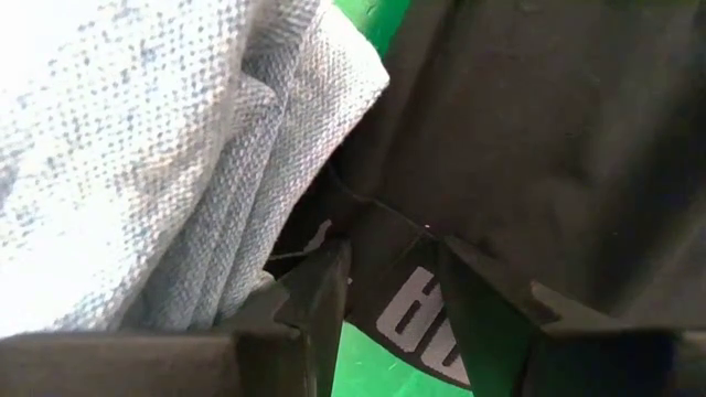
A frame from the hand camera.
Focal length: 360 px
How far off is pixel x=469, y=236 from whoever took this picture? Report lengths in cm. Digits only.
11.4

Checking: how far is pixel x=311, y=308 from my camera right now? Report lengths in cm. Digits only.
6.4

Roughly how far is pixel x=214, y=71 from pixel x=469, y=236 in the actual scene? Report lengths in cm. Digits only.
8.9

Does pixel x=438, y=131 fall at a range of less than 16 cm from the camera?
yes

Compute the depth of pixel x=421, y=363 in camera coordinates. Report lengths in cm. Digits only.
12.1

Can you tell if pixel x=632, y=201 is closer to the camera than pixel x=214, y=71?
no

Let me know the depth of pixel x=459, y=135. Report lengths in cm. Digits only.
10.8

